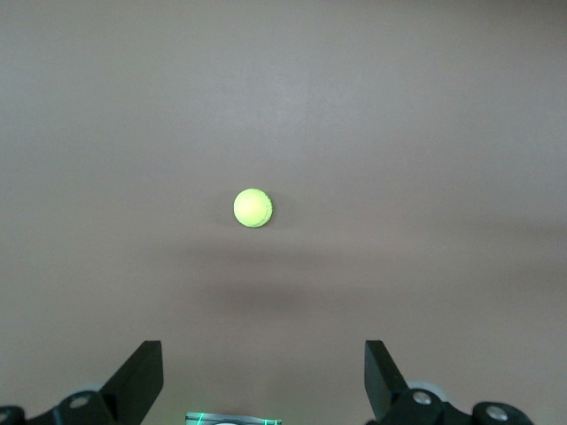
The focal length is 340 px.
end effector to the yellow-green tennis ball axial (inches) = 16
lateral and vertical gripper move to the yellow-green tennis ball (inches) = 2 to the left and 2 up
